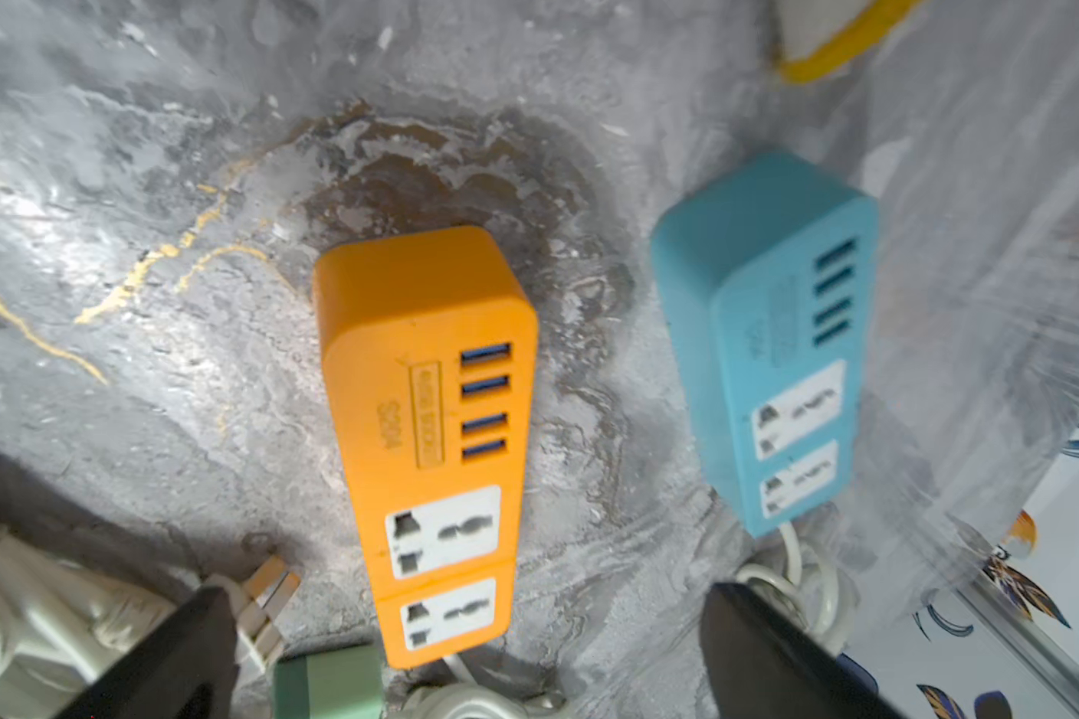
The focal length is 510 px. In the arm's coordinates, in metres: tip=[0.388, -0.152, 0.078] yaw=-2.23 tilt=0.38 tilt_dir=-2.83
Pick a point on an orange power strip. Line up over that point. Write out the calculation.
Orange power strip: at (427, 437)
Spot straight below the gripper: (423, 442)
Error right in the picture ≈ 0.002 m
Error up in the picture ≈ 0.001 m
Picture right, in the arm's axes = (cos(yaw), sin(yaw)) = (cos(-2.23), sin(-2.23)) = (-0.612, -0.790)
Picture up, in the arm's axes = (-sin(yaw), cos(yaw)) = (0.790, -0.612)
Move = error right * picture right + error up * picture up = 0.002 * (-0.612, -0.790) + 0.001 * (0.790, -0.612) = (0.000, -0.002) m
Target = tip + move = (0.388, -0.152) + (0.000, -0.002) = (0.388, -0.154) m
Distance to move = sqrt(0.000^2 + (-0.002)^2) = 0.002 m
Lined up already (within 0.02 m)? 0.002 < 0.02, so yes
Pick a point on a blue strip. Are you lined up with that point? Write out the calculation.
Blue strip: at (778, 341)
Spot straight below the gripper: (423, 442)
Error right in the picture ≈ 0.106 m
Error up in the picture ≈ 0.004 m
Picture right, in the arm's axes = (cos(yaw), sin(yaw)) = (cos(-2.23), sin(-2.23)) = (-0.612, -0.790)
Picture up, in the arm's axes = (-sin(yaw), cos(yaw)) = (0.790, -0.612)
Move = error right * picture right + error up * picture up = 0.106 * (-0.612, -0.790) + 0.004 * (0.790, -0.612) = (-0.062, -0.086) m
Target = tip + move = (0.388, -0.152) + (-0.062, -0.086) = (0.326, -0.238) m
Distance to move = sqrt((-0.062)^2 + (-0.086)^2) = 0.106 m
Lined up (within 0.02 m)? 0.106 >= 0.02, so no
